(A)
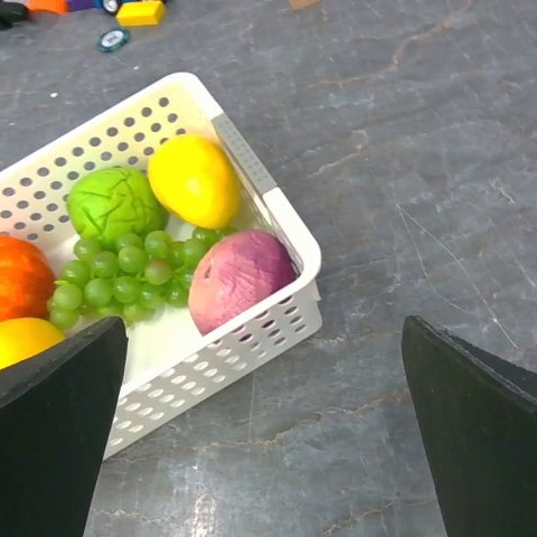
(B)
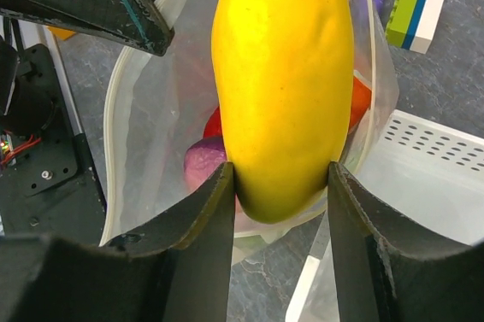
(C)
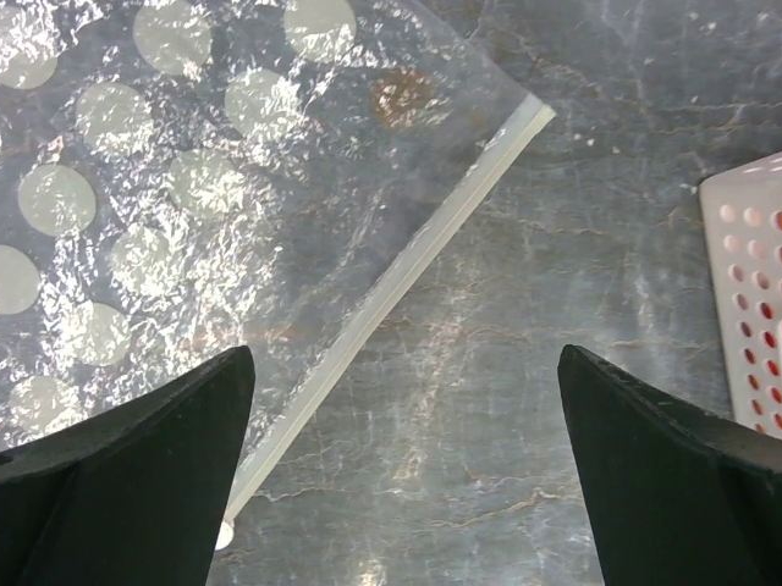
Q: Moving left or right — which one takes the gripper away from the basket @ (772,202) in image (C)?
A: left
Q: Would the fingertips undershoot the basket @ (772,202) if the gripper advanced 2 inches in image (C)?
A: yes
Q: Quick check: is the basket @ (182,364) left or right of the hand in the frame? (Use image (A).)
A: left
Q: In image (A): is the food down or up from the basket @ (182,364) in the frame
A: up
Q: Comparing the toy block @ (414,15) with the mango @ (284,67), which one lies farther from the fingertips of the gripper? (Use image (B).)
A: the toy block
